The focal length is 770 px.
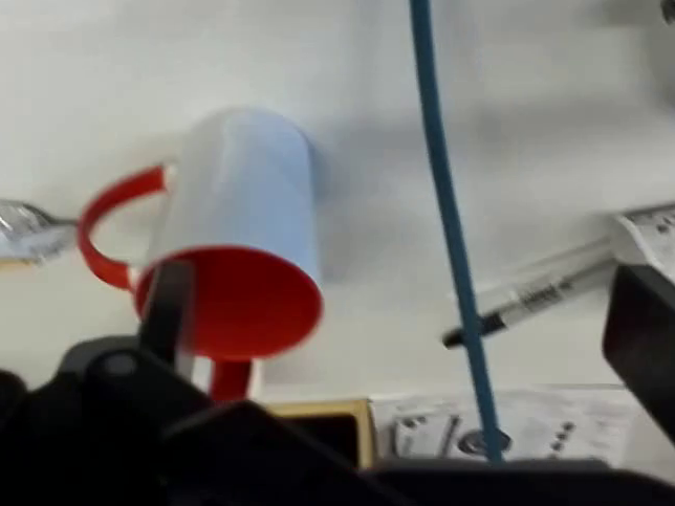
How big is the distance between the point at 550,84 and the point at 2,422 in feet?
1.181

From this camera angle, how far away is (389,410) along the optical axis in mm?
635

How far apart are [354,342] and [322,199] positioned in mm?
148

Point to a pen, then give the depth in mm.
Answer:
(543,291), 523 mm

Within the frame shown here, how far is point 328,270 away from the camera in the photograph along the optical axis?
0.513m

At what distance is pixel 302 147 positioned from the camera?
1.356 ft

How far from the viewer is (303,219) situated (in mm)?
356

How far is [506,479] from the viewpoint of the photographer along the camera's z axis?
99 millimetres

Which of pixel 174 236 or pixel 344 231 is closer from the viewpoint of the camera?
pixel 174 236

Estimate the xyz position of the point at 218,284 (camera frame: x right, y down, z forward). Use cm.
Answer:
(-5.6, 1.5, 35.7)

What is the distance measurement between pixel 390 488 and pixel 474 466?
1.4 centimetres

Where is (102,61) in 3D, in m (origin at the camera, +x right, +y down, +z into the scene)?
(-0.122, -0.100, 0.384)

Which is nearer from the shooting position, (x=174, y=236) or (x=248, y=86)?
(x=174, y=236)

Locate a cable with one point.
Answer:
(432, 106)

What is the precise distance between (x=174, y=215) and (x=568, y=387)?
1.263 ft

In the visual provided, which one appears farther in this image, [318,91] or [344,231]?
[344,231]

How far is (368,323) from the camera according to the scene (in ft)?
1.826

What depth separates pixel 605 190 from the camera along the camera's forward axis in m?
0.462

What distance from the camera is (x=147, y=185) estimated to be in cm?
43.7
